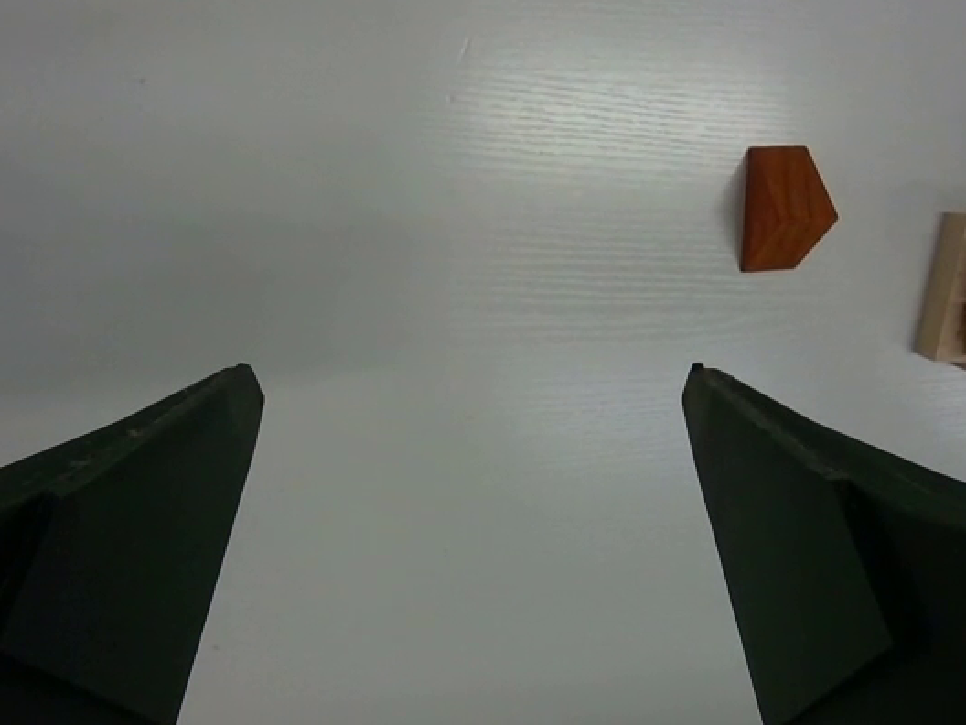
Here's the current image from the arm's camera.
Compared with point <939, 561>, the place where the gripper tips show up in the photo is higher.
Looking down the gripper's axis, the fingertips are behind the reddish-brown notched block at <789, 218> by 5.5 in.
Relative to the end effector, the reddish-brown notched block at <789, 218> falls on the right.
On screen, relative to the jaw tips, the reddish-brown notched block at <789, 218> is higher.
